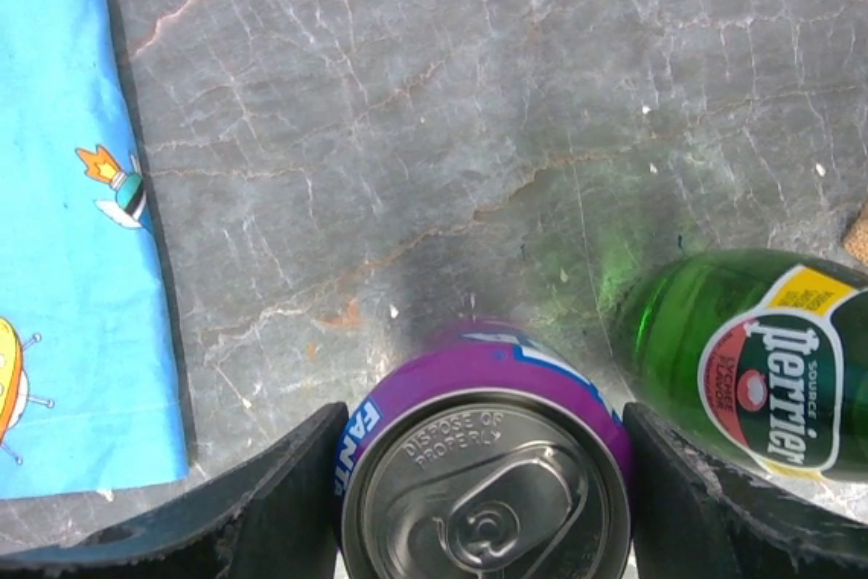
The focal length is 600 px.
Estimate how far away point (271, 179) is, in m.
0.239
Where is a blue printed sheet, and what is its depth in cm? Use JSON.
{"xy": [89, 396], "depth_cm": 23.3}
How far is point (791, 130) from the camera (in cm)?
24.8
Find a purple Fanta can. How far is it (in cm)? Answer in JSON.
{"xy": [485, 457], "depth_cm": 10.6}
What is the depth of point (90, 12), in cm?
21.8
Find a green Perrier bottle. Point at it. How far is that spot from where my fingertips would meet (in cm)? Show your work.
Where the fingertips would meet: pixel (486, 415), depth ~ 14.9 cm
Green Perrier bottle: pixel (797, 369), depth ~ 12.7 cm
Forward = object depth - fingertip depth = 12.7 - 14.9 = -2.2 cm
Right of the fingertips ~ 6.7 cm
Down from the fingertips ~ -1.3 cm
Total distance = sqrt(forward**2 + right**2 + down**2) = sqrt((-2.2)**2 + 6.7**2 + (-1.3)**2) = 7.2 cm
